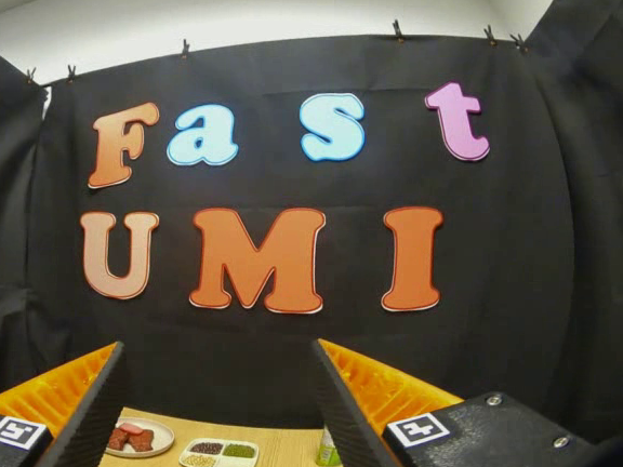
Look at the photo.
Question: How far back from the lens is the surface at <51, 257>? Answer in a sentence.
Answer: The distance between the lens and the surface at <51, 257> is 102.7cm.

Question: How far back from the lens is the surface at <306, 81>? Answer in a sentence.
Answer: The distance between the lens and the surface at <306, 81> is 103.7cm.

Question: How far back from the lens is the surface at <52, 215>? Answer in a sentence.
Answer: The distance between the lens and the surface at <52, 215> is 104.7cm.

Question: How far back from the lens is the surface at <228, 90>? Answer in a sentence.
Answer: The distance between the lens and the surface at <228, 90> is 105.9cm.

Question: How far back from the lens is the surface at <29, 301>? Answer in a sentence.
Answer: The distance between the lens and the surface at <29, 301> is 97.8cm.

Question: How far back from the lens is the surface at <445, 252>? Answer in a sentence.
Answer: The distance between the lens and the surface at <445, 252> is 91.9cm.

